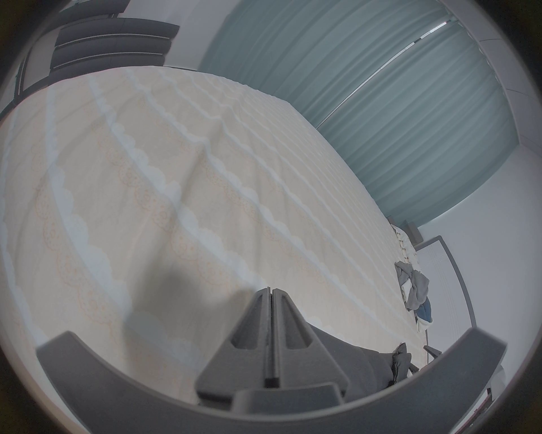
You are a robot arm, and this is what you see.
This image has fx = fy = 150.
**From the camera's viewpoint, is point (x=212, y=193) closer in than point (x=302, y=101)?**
Yep.

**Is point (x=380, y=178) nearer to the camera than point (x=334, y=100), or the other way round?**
point (x=334, y=100)

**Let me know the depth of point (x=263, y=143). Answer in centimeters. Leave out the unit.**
27.8

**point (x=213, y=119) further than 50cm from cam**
Nope.

